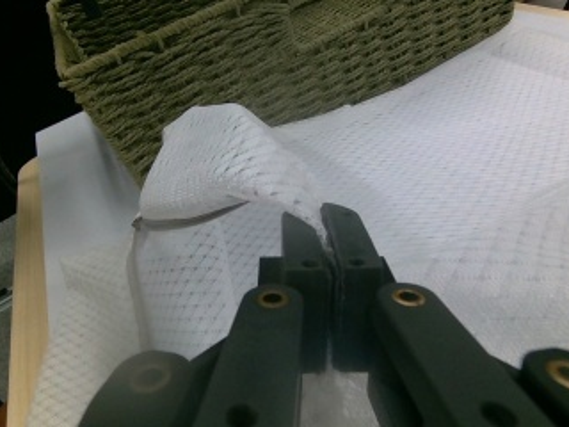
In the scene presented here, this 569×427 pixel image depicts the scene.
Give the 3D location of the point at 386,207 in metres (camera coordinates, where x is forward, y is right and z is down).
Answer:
(0.252, 0.066, -0.004)

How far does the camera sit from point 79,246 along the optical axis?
0.305 m

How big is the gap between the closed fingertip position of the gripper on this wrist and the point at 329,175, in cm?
17.8

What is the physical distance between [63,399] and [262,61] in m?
0.246

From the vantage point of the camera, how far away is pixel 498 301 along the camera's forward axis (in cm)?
18.9

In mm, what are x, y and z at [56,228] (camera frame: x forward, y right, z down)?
(330, -197, 13)

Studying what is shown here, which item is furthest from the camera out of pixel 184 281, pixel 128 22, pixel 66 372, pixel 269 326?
pixel 128 22

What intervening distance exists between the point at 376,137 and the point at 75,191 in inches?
10.91

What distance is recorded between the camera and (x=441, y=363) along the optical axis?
55 mm

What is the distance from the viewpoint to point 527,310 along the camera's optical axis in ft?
0.598

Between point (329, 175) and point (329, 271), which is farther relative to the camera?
point (329, 175)

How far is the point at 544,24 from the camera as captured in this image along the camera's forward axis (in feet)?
1.155

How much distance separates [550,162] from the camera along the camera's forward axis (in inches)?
9.51

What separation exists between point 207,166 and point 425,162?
168mm

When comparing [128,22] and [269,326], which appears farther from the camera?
[128,22]

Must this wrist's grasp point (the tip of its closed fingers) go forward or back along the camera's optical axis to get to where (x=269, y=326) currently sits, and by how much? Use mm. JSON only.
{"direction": "back", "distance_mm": 48}

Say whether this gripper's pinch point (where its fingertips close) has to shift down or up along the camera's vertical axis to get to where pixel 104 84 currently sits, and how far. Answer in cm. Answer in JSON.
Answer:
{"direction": "up", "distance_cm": 8.6}

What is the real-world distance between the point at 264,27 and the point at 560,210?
216 mm

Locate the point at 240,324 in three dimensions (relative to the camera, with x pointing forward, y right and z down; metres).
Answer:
(0.065, -0.007, 0.019)

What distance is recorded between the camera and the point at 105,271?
27.0 cm

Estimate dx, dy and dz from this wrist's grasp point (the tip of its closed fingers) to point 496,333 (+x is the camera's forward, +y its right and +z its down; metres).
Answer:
(0.065, 0.090, 0.049)

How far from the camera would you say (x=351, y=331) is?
0.082 meters

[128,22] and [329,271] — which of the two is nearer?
[329,271]

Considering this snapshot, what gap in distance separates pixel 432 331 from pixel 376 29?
296 mm

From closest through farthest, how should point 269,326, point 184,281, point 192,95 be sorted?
point 269,326 < point 184,281 < point 192,95

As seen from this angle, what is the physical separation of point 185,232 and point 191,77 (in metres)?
0.122

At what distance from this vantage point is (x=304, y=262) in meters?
0.085
